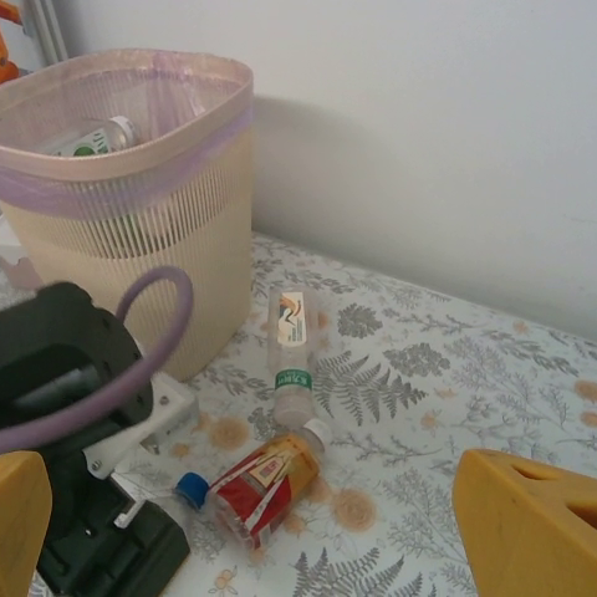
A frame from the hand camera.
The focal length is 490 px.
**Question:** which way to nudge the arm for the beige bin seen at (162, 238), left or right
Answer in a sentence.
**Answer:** In this image, the beige bin seen at (162, 238) sits on the gripper's left.

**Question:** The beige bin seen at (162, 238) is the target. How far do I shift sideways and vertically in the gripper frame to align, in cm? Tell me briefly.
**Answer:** Move 8 cm left and 7 cm down.

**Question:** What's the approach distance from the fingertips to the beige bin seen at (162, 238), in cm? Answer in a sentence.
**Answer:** Moving straight along its axis, the tool tip reaches the level of the beige bin seen at (162, 238) after 34 cm.

